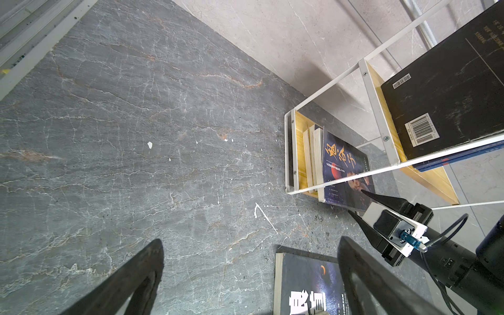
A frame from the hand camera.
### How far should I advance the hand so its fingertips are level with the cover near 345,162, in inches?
About 10.9 in along the axis.

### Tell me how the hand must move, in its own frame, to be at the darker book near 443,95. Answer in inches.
Move the gripper 9.9 in right, 1.8 in up and 6.8 in forward.

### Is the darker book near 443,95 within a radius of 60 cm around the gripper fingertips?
yes

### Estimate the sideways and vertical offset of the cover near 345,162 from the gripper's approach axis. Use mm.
The alignment correction needed for the cover near 345,162 in the gripper's frame is 210 mm right and 111 mm down.

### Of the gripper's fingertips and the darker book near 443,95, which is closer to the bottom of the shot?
The gripper's fingertips are closer to the bottom edge than the darker book near 443,95.

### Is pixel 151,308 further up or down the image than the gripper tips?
In the image, pixel 151,308 appears further down.

